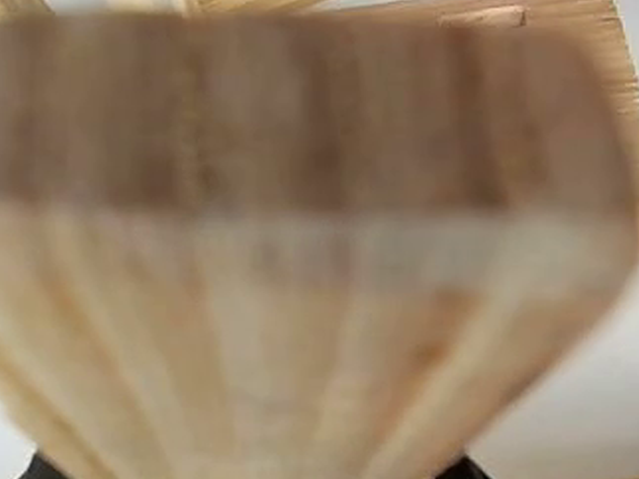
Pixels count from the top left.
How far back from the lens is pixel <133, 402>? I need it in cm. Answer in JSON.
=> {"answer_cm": 4.5}
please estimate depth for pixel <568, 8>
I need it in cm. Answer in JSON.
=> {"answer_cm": 28.5}
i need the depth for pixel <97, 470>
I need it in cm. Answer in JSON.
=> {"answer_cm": 5.2}
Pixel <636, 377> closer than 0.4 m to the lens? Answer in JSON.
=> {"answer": true}
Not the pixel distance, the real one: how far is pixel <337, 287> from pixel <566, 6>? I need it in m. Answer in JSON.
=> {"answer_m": 0.282}
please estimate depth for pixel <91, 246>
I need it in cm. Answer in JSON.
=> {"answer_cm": 3.5}
